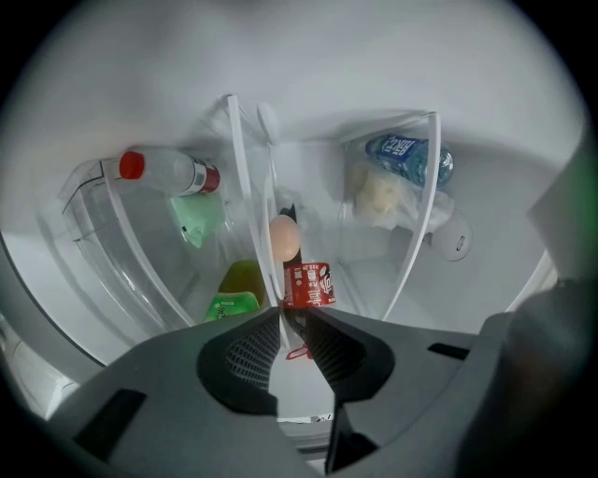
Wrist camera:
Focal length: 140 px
distance from camera to the blue-labelled bottle at column 407, row 154? I need it in millimeters. -> Approx. 148mm.
Say the depth of pixel column 267, row 158. I need it in millimeters. -> Approx. 326mm.
Please give distance of the blue-labelled bottle at column 407, row 154 from pixel column 267, row 158. I need it in millimeters. -> Approx. 303mm.
